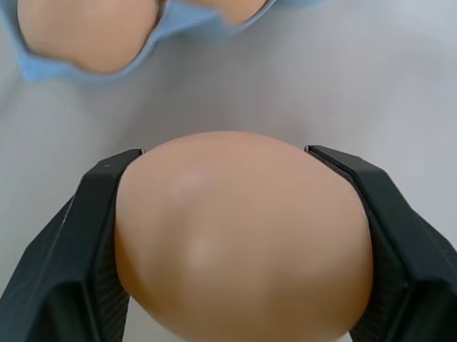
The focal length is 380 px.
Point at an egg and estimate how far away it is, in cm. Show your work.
Position in the image: (243, 245)
Endpoints: (115, 239), (371, 250)
Apparent span = sqrt((371 - 115)^2 + (250 - 239)^2) = 256 px
Real span: about 4.5 cm
Depth = focal length * real span / apparent span = 380 * 4.5 / 256 = 6.7 cm
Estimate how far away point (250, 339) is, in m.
0.06
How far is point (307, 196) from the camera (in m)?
0.07
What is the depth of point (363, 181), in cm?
7.4
